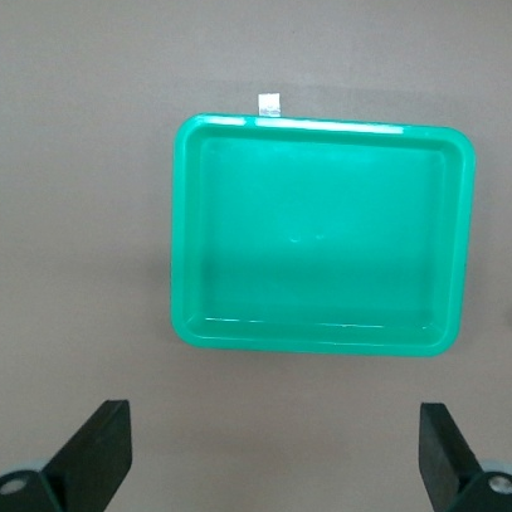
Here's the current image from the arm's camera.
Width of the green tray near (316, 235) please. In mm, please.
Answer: Roughly 334 millimeters.
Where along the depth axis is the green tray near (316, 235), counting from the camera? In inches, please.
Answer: Roughly 22.7 inches.
